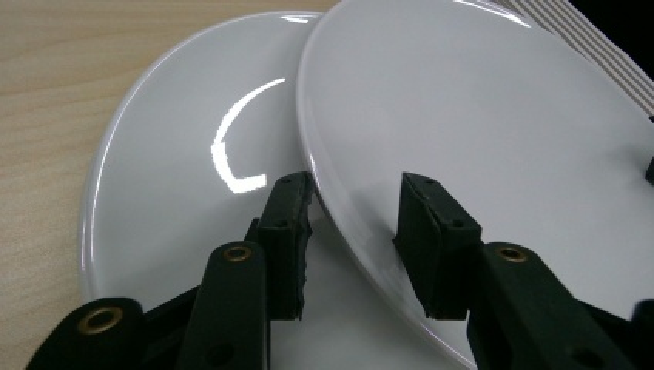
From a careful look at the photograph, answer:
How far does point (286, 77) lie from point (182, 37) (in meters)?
0.063

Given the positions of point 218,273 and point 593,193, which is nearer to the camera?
point 218,273

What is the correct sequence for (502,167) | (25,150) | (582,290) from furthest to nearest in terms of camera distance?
(502,167) > (582,290) > (25,150)

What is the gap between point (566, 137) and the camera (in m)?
0.180

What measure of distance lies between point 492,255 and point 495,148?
0.116 m

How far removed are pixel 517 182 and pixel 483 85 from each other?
0.056 m

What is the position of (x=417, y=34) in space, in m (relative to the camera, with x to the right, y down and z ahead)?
(0.046, -0.077, 0.171)

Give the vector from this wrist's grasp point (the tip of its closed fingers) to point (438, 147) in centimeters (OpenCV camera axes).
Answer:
(4.0, -2.4, 3.5)

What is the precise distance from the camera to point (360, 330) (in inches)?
3.44

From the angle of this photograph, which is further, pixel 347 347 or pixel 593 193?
pixel 593 193

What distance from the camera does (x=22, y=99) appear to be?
11.8cm

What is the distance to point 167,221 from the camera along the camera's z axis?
0.093 m

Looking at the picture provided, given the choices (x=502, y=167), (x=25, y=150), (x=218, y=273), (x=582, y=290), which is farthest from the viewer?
(x=502, y=167)

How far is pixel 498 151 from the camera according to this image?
16.5 centimetres

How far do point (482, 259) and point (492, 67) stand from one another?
0.156 metres

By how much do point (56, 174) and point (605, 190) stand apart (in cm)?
23.8

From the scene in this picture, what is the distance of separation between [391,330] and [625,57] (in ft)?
1.601

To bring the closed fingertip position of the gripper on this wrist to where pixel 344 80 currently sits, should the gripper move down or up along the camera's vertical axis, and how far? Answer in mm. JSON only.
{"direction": "up", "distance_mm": 50}

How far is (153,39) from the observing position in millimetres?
153

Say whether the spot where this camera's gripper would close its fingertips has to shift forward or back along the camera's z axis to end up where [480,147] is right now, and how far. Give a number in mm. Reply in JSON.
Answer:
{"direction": "forward", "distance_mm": 49}

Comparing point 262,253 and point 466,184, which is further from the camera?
point 466,184

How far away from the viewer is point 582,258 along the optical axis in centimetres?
14.6

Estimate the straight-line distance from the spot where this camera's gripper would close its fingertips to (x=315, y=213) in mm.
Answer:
18

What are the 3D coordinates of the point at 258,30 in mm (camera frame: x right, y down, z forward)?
(-32, -73, 156)

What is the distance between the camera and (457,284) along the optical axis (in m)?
0.074

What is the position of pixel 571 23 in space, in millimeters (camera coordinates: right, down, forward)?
(282, -187, 383)

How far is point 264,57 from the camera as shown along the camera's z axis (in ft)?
0.467
